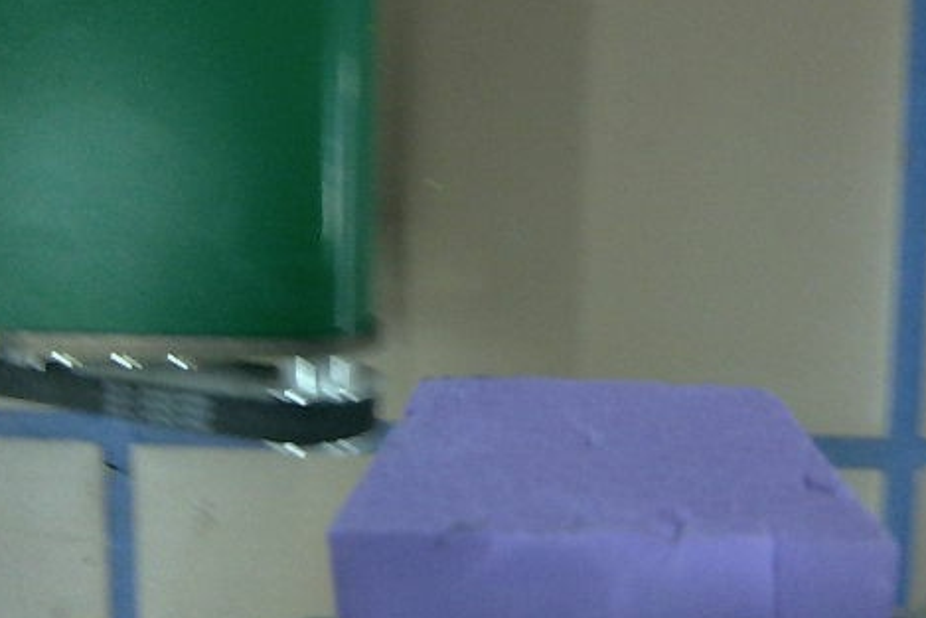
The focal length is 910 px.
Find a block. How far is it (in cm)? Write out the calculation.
Position in the image: (613, 536)
Edges: (330, 540), (891, 540)
Size in pixels = 891 - 330 = 561 px
Actual size ~ 6.5 cm
Depth = focal length * actual size / size in pixels = 910 * 6.5 / 561 = 10.5 cm
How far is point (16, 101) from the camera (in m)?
0.206
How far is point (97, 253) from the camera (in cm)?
20.7
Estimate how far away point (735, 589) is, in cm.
10.6
